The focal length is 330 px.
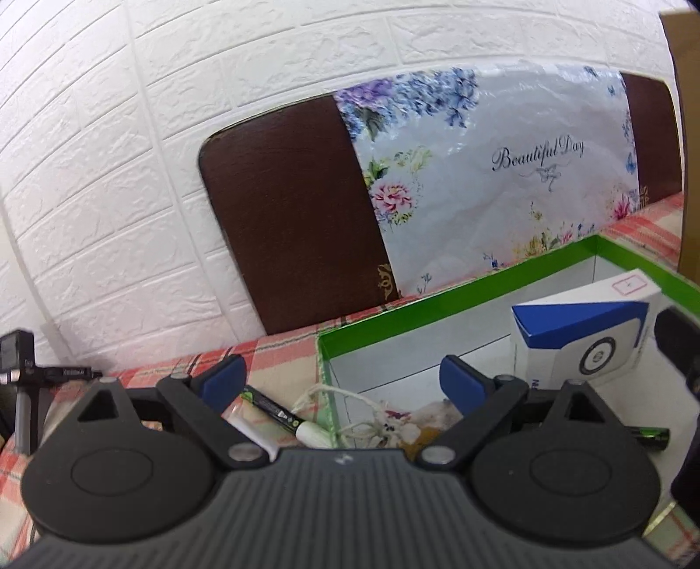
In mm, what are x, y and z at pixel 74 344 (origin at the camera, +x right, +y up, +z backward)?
(-437, -103, -395)

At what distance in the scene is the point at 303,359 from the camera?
32.7 cm

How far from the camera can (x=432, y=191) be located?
0.339 m

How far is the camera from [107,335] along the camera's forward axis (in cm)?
39.5

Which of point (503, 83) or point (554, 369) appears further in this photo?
point (503, 83)

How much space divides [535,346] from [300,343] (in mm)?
250

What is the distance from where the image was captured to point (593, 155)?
0.334 meters

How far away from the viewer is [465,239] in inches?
14.41

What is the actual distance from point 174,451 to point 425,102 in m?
0.358

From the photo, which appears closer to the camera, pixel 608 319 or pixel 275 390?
pixel 608 319

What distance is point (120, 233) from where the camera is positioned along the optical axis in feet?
1.130

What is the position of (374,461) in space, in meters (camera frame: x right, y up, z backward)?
(0.007, -0.036, -0.058)

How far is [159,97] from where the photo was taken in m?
0.288

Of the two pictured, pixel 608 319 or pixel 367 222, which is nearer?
pixel 608 319

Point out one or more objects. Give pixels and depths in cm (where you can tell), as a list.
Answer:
- floral plastic sheet (481, 174): 33.7 cm
- green-rimmed white box (442, 301): 23.3 cm
- cord (385, 425)

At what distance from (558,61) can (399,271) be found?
38.7 centimetres

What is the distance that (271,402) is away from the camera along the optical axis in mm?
258

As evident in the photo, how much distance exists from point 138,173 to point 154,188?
30mm
